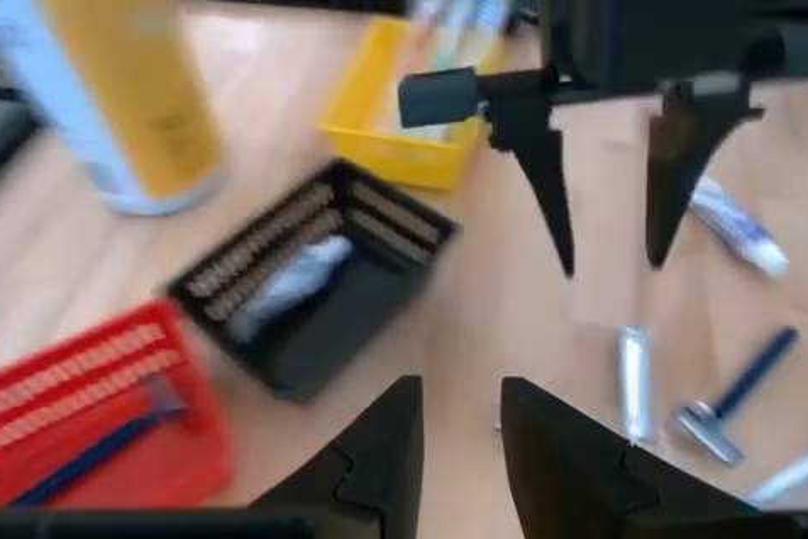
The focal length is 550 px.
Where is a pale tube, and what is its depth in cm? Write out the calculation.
Location: (292, 283)
Endpoints: (233, 334), (347, 239)
Apparent span = √((347 - 233)² + (334 - 239)²) = 148 px
Physical span ≈ 10.2 cm
Depth = focal length · physical span / apparent span = 550 · 10.2 / 148 = 37.9 cm
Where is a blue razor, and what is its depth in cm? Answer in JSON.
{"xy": [99, 450], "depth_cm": 31.7}
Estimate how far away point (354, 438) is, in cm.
7.8
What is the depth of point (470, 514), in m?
0.303
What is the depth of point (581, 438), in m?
0.076
